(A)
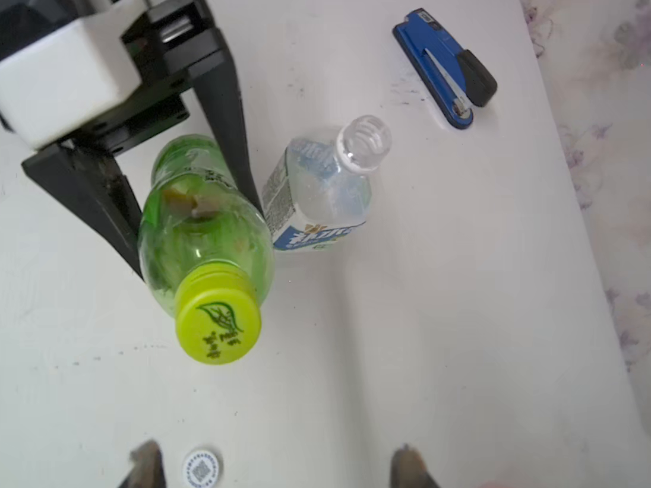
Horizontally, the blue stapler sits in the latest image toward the right.
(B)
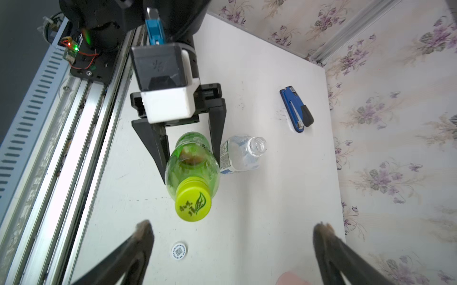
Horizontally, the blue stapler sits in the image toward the right.
